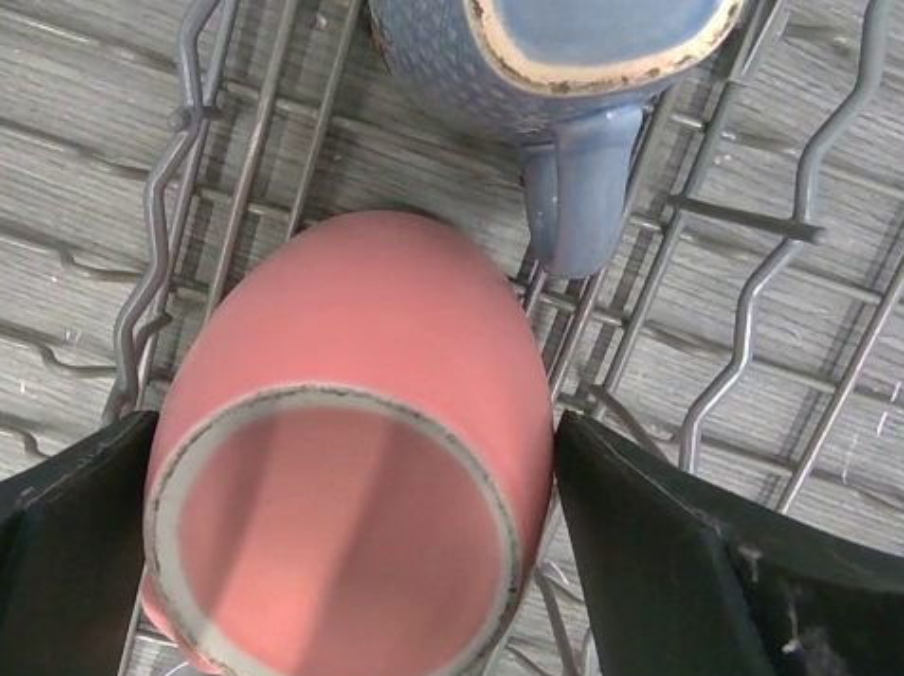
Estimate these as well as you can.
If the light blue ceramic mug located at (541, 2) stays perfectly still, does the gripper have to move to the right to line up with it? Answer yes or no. Yes.
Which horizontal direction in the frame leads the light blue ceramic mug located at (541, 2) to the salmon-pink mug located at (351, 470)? Left.
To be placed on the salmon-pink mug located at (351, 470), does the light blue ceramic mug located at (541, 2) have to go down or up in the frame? Down.
